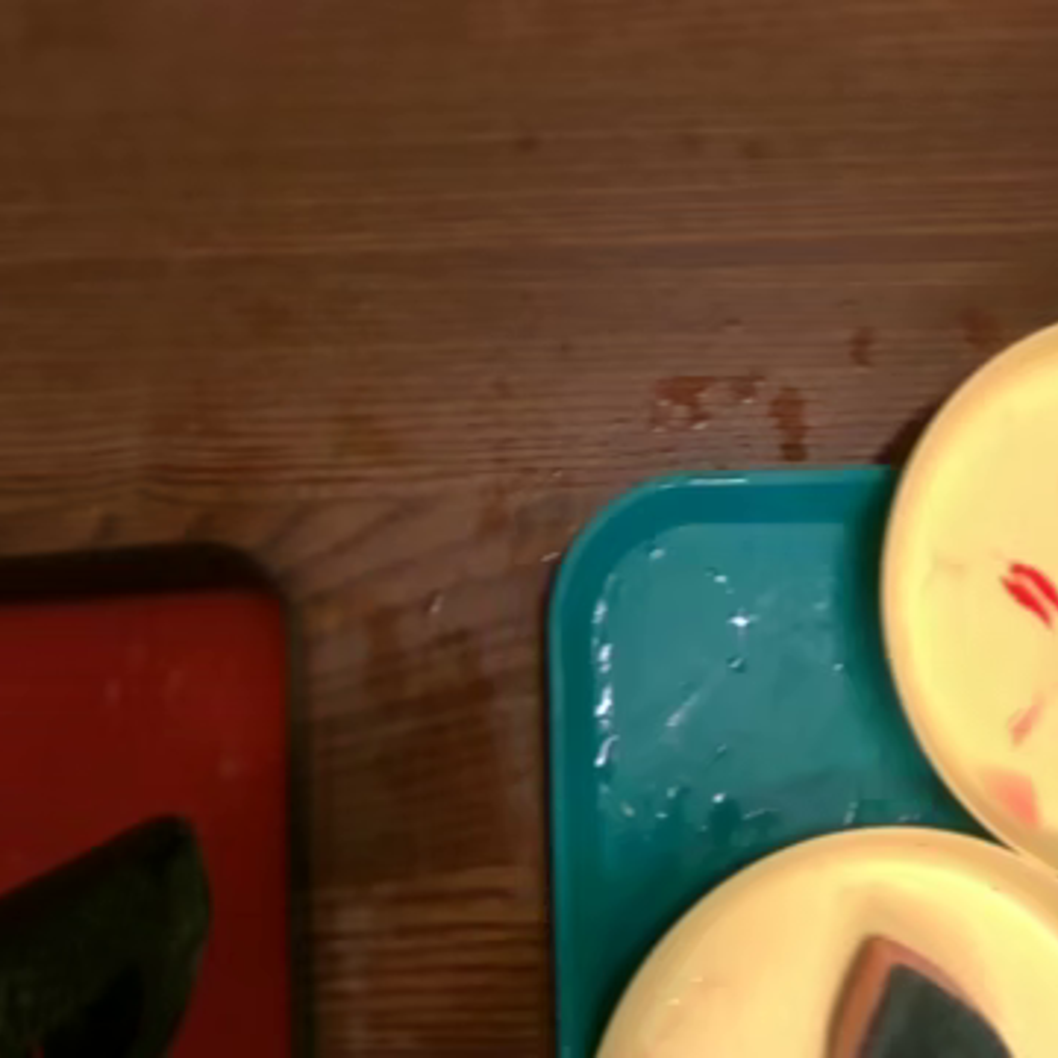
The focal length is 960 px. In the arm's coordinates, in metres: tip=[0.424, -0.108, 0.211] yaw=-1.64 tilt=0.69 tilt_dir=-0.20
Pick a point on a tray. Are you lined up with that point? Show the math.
Tray: at (730, 736)
Spot straight below the gripper: (584, 788)
Gap right in the picture ≈ 0.046 m
Gap up in the picture ≈ 0.016 m
Picture right, in the arm's axes = (cos(yaw), sin(yaw)) = (cos(-1.64), sin(-1.64)) = (-0.069, -0.998)
Picture up, in the arm's axes = (-sin(yaw), cos(yaw)) = (0.998, -0.069)
Move = gap right * picture right + gap up * picture up = 0.046 * (-0.069, -0.998) + 0.016 * (0.998, -0.069) = (0.013, -0.047) m
Goal = tip + move = (0.424, -0.108) + (0.013, -0.047) = (0.437, -0.155) m
Distance to move = sqrt(0.013^2 + (-0.047)^2) = 0.049 m
Lined up (within 0.02 m)? 0.049 >= 0.02, so no
